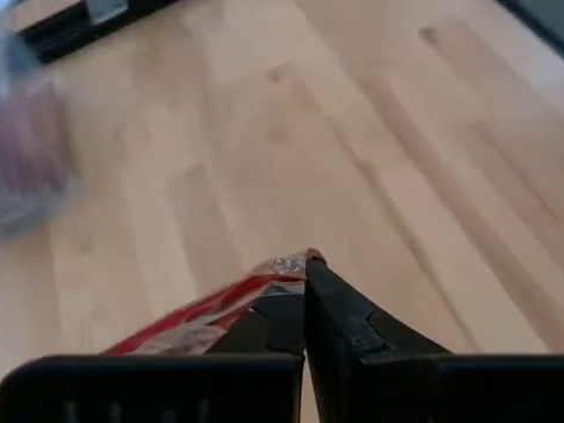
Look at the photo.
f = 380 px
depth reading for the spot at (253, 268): 0.346 m
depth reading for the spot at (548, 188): 0.327 m
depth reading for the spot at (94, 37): 0.533 m
